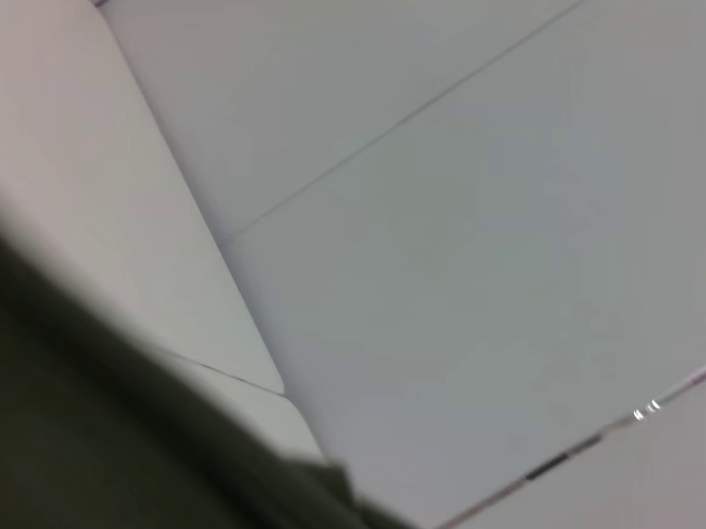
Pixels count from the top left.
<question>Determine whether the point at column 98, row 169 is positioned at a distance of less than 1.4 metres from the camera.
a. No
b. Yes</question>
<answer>b</answer>
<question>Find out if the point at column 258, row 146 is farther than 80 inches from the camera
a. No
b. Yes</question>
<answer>a</answer>
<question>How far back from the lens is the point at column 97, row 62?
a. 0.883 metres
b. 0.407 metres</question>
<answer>a</answer>
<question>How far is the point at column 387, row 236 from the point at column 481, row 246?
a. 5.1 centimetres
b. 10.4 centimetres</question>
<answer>b</answer>
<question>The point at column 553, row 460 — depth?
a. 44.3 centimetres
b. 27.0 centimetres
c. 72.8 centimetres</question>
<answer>c</answer>
